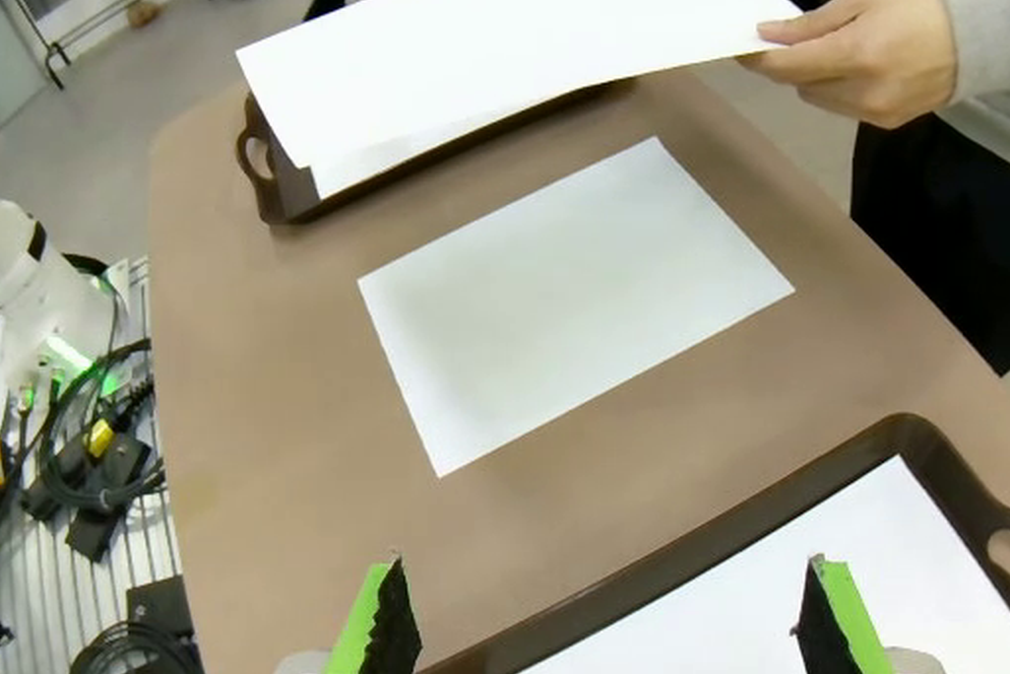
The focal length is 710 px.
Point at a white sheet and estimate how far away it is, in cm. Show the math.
Location: (593, 278)
Endpoints: (396, 380), (721, 212)
Span in pixels = sqrt((721 - 396)^2 + (380 - 212)^2) = 366 px
Physical span: about 29.4 cm
Depth = focal length * physical span / span in pixels = 710 * 29.4 / 366 = 57.0 cm
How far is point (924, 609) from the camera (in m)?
0.381
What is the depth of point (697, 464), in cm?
45.8
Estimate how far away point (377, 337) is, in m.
0.545
